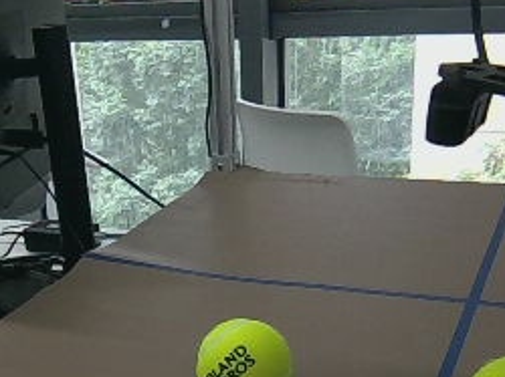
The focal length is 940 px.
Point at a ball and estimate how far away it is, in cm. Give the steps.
Pixel: (243, 361)
Edges: (196, 365), (291, 365)
Size in pixels = 291 - 196 = 95 px
Real size ~ 6.7 cm
Depth = focal length * real size / size in pixels = 940 * 6.7 / 95 = 66.3 cm
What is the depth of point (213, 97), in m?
1.30
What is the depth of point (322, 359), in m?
0.75
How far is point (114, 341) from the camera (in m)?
0.81
